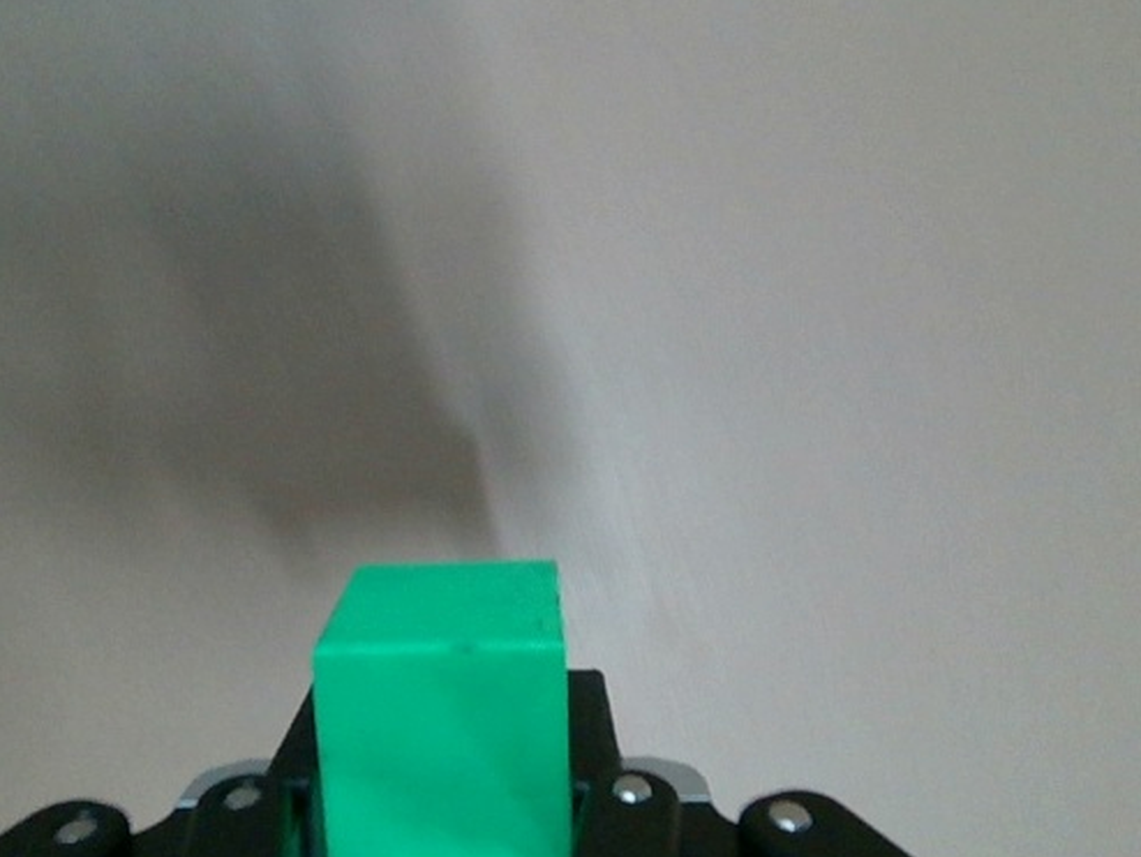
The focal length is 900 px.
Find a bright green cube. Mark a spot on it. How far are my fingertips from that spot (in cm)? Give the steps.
Where the fingertips would meet: at (459, 717), depth: about 16.4 cm
Bright green cube: at (437, 659), depth: about 12.1 cm
Forward = object depth - fingertip depth = 12.1 - 16.4 = -4.3 cm
Right of the fingertips: about 0.0 cm
Down from the fingertips: about -2.3 cm
Distance = sqrt(forward^2 + right^2 + down^2) = sqrt((-4.3)^2 + 0.0^2 + (-2.3)^2) = 4.9 cm
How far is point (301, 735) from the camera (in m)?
0.14
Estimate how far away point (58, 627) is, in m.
0.20
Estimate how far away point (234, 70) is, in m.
0.20
